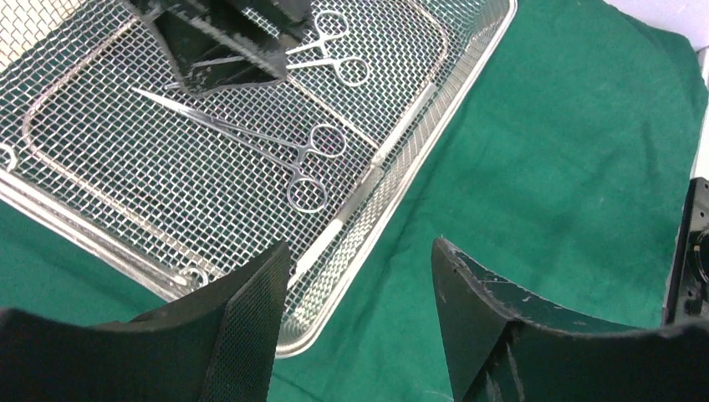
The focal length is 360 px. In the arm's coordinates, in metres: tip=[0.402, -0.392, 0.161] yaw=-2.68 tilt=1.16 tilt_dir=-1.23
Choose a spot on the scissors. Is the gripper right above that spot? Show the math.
Scissors: pixel (215, 123)
Spot straight below the gripper: (312, 272)
Gap right in the image: about -0.079 m
Gap up in the image: about 0.108 m
Image right, in the arm's axes = (cos(yaw), sin(yaw)) = (cos(-2.68), sin(-2.68)) = (-0.895, -0.445)
Image up, in the arm's axes = (-sin(yaw), cos(yaw)) = (0.445, -0.895)
Move = gap right * image right + gap up * image up = -0.079 * (-0.895, -0.445) + 0.108 * (0.445, -0.895) = (0.119, -0.062) m
Goal = tip + move = (0.402, -0.392) + (0.119, -0.062) = (0.521, -0.454) m
Length of the move = sqrt(0.119^2 + (-0.062)^2) = 0.134 m
Lined up (within 0.02 m)? 0.134 >= 0.02, so no
